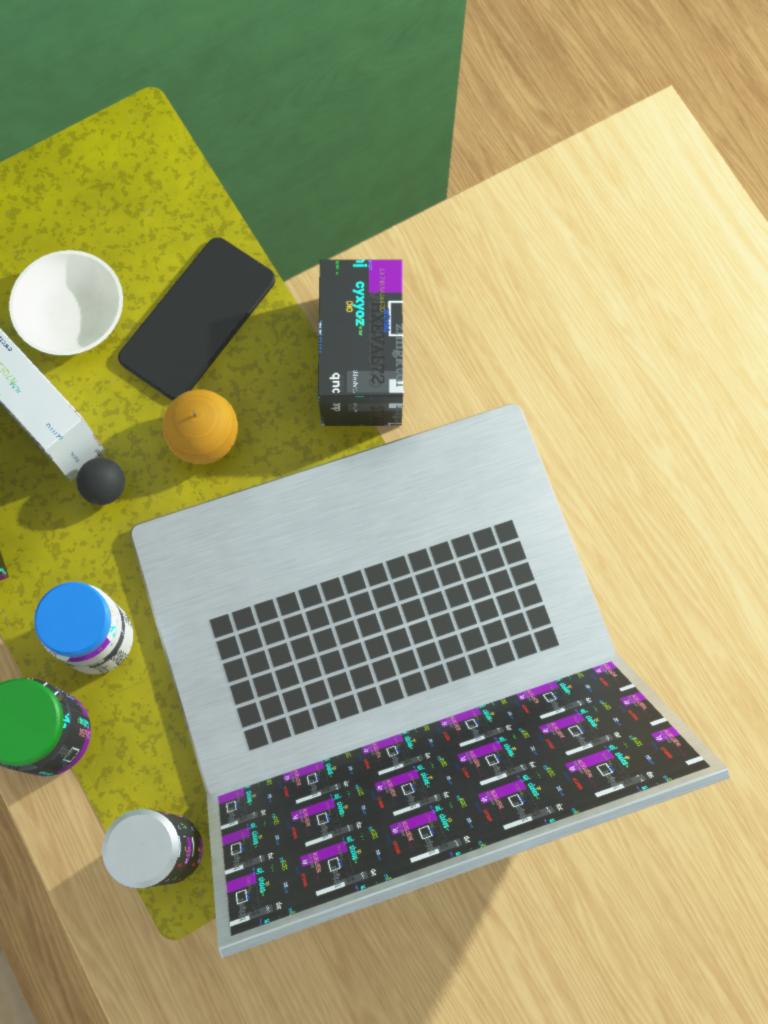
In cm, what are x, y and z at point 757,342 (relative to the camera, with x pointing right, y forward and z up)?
(32.7, 112.8, 14.8)

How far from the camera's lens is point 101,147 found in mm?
1175

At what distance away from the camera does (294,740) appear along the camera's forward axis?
3.365ft

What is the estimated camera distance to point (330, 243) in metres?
1.973

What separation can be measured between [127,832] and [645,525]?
490 mm

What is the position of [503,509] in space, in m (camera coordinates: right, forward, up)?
(0.100, 1.075, 0.002)

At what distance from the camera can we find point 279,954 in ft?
3.268

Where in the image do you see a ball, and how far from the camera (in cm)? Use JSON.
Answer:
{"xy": [100, 481], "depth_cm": 105.3}

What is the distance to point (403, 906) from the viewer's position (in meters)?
1.006

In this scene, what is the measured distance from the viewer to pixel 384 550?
41.96 inches

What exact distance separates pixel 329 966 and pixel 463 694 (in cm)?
23.4

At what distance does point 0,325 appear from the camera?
3.706ft

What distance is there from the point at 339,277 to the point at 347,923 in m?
0.517

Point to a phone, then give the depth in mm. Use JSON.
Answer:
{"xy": [196, 318], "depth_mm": 1123}

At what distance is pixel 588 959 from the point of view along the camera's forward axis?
0.996m

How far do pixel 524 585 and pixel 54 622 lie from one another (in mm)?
375

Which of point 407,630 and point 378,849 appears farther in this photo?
point 407,630

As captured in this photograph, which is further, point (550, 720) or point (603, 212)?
point (603, 212)

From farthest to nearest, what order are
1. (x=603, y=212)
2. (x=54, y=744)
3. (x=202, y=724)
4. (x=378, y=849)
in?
(x=603, y=212)
(x=202, y=724)
(x=54, y=744)
(x=378, y=849)
